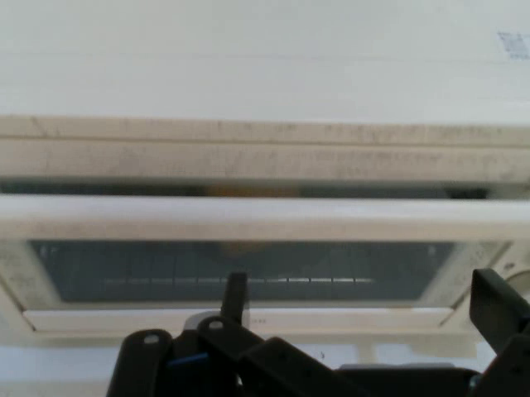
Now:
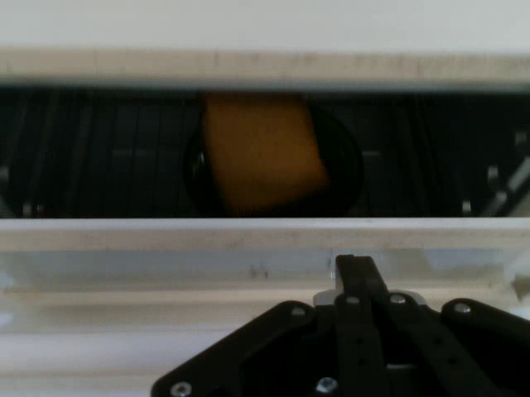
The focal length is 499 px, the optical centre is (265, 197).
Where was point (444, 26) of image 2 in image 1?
[393, 103]
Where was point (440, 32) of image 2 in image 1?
[390, 107]
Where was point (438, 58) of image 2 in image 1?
[388, 127]
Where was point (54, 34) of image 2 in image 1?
[95, 107]
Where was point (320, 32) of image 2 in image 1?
[298, 107]
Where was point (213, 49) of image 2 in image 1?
[217, 119]
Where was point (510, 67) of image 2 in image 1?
[444, 134]
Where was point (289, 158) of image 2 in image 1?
hidden
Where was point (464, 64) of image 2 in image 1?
[409, 131]
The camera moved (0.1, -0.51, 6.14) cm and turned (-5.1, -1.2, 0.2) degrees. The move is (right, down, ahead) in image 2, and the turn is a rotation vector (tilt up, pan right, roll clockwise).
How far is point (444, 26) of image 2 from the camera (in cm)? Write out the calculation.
Match in image 1: (393, 103)
Lens distortion: small
With the camera's turn undone = (393, 103) rotated by (5.1, 1.2, -0.2) degrees = (407, 55)
Disparity in x = 407 - 444 = -37 px
Pixels from centre = 407 - 265 = 142 px
Depth = (focal length * move right - pixels from centre * move ahead) / disparity = (499 * 0.1 - 142 * 6.14) / (-37) = (49.9 - 871.88) / (-37) = -821.98 / (-37) = 22.2 cm
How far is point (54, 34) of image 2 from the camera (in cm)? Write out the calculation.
Match in image 1: (95, 107)
Lens distortion: small
With the camera's turn undone = (95, 107) rotated by (5.1, 1.2, -0.2) degrees = (103, 62)
Disparity in x = 103 - 54 = 49 px
Pixels from centre = 103 - 265 = -162 px
Depth = (focal length * move right - pixels from centre * move ahead) / disparity = (499 * 0.1 - (-162) * 6.14) / 49 = (49.9 - (-994.68)) / 49 = 1044.58 / 49 = 21.3 cm
